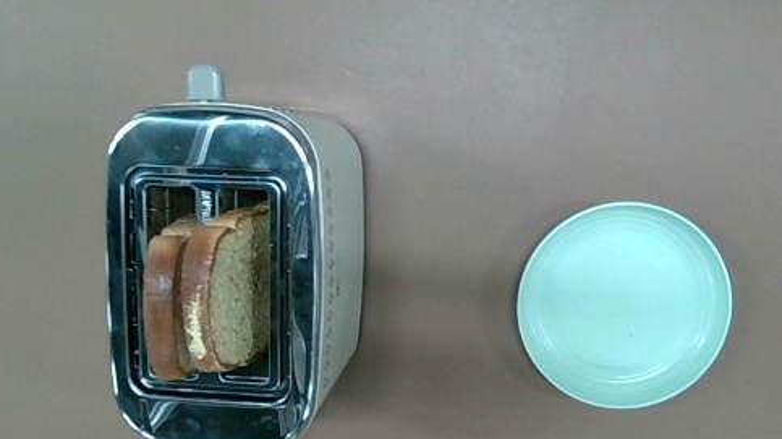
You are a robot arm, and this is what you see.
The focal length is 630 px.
Of the pale green plate and the toaster, which sits deeper in the scene? Tell me briefly.
The pale green plate is farther.

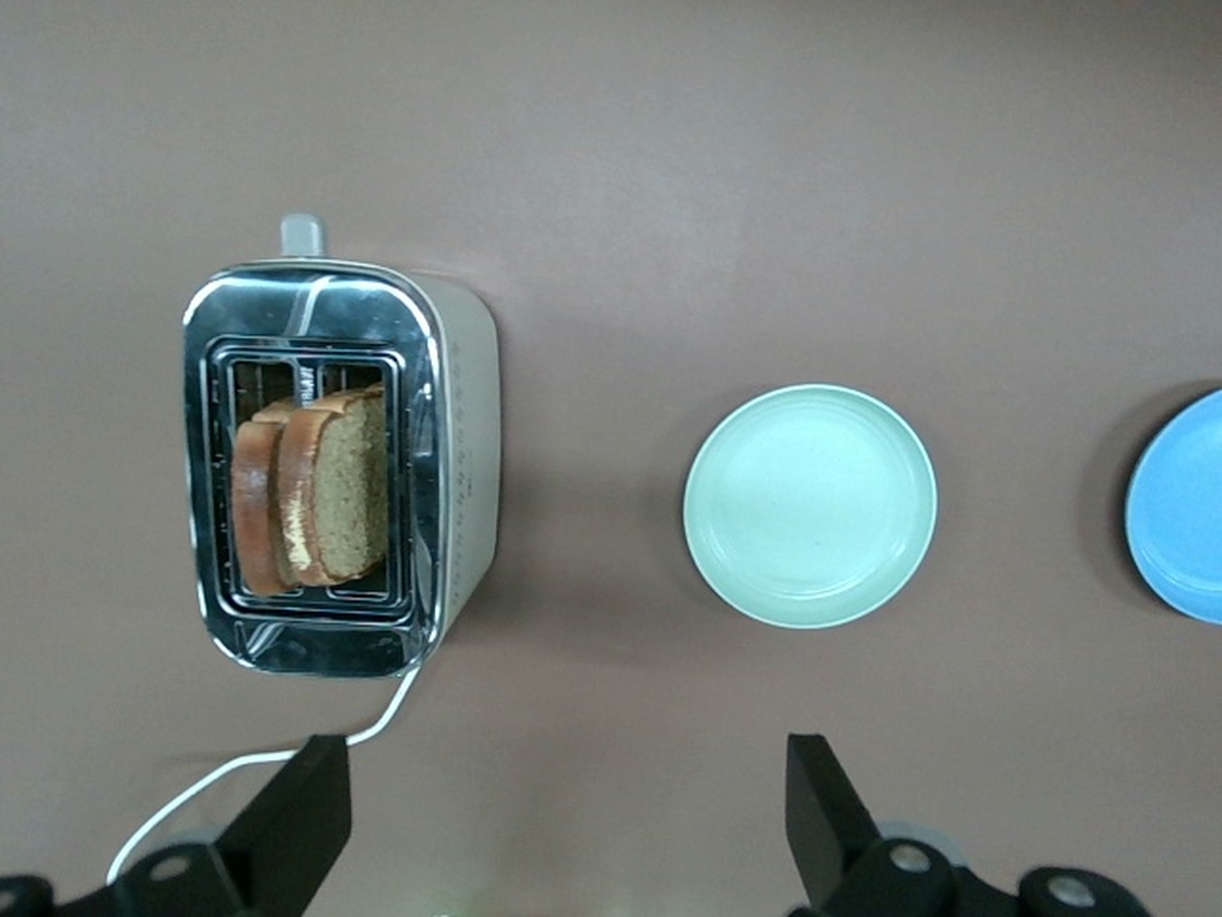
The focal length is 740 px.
Of the blue plate seen at (1184, 505) and the toaster, which sits deeper in the scene? Tell me briefly.
The blue plate is farther.

